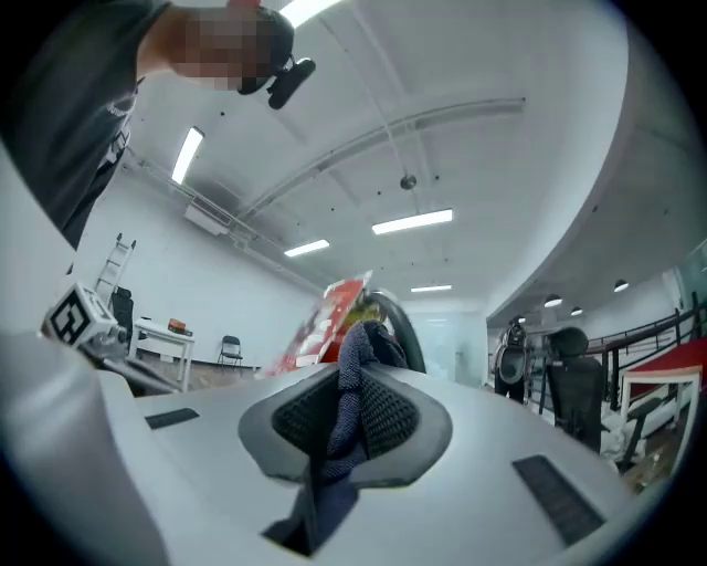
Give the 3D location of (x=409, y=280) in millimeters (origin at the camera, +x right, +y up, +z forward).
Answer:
(2301, 24, 6344)

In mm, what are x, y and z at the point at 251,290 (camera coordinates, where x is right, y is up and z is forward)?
(-2636, -248, 4061)

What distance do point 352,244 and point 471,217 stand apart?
3.016m

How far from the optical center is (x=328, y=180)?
9.025ft

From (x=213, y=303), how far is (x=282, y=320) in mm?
1996

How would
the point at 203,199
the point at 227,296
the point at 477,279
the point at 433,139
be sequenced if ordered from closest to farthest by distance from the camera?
the point at 433,139 < the point at 203,199 < the point at 227,296 < the point at 477,279

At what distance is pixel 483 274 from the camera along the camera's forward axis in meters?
4.645

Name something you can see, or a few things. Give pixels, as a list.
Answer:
- cloth (350,409)

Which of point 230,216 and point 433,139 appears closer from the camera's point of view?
point 433,139

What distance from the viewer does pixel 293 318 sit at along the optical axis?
5.066 metres

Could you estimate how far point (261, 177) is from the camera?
8.067 feet

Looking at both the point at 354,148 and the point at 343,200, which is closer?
the point at 354,148

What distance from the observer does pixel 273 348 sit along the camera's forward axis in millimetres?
4344

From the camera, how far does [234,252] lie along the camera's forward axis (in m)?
3.746

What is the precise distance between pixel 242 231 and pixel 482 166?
4.906 m

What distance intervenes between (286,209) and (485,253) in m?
5.399

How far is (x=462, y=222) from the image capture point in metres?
3.193

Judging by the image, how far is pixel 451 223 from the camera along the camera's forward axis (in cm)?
329.9
